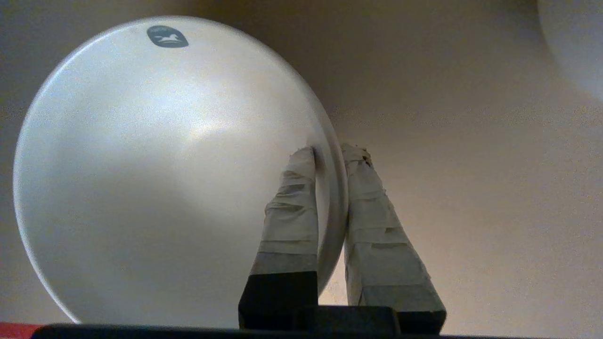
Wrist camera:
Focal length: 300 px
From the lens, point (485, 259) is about 17.2 centimeters away.
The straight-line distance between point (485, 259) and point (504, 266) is 1.1 centimeters.
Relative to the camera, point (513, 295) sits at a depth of 17.3 centimeters.
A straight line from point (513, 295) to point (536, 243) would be 3.3 centimeters long.
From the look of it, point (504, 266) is 17.2 centimeters from the camera.
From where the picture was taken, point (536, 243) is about 17.1 centimeters away.
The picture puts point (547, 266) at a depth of 17.1 centimeters.
